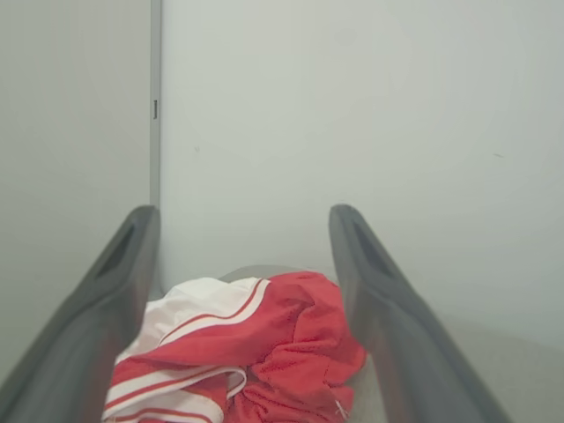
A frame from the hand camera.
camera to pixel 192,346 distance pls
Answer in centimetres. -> Roughly 33.2 cm.
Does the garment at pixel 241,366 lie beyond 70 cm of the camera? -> Nope.
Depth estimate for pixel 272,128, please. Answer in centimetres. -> Roughly 76.2 cm.
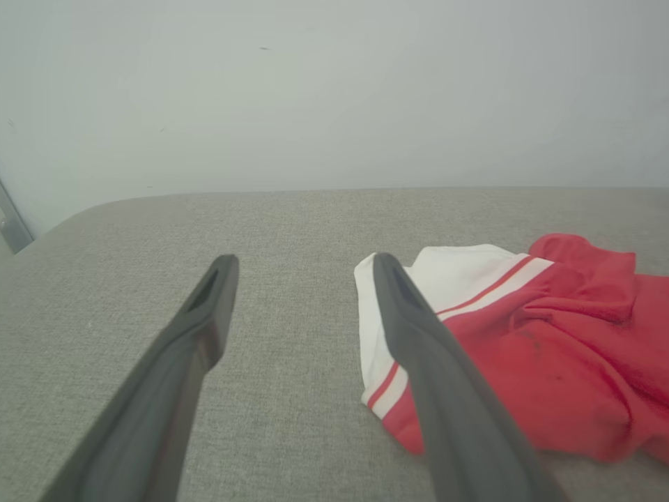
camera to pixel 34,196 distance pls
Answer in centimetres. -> Roughly 69.7 cm.
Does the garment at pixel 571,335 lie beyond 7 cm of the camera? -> Yep.
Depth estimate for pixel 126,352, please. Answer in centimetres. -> Roughly 23.2 cm.
